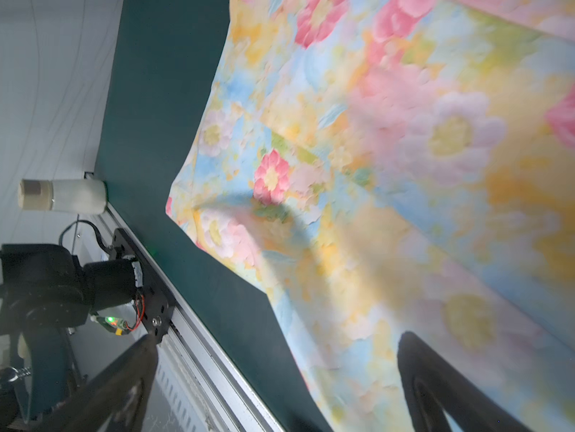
camera to pixel (354, 128) distance pls
Around 178 mm
Please report the distance between the lens and pixel (168, 218).
Around 329 mm
Which one is closer up, pixel (57, 302) or pixel (443, 22)?
Pixel (443, 22)
In this picture, how far from the camera is pixel (304, 285)?
Around 179 mm
Which lies at a shorter distance from the camera: pixel (474, 295) or pixel (415, 357)?
Pixel (415, 357)
Straight-line distance, pixel (415, 357) to pixel (474, 295)?
Around 82 mm
Using depth, how far is pixel (354, 128) from pixel (168, 218)?
Around 270 mm
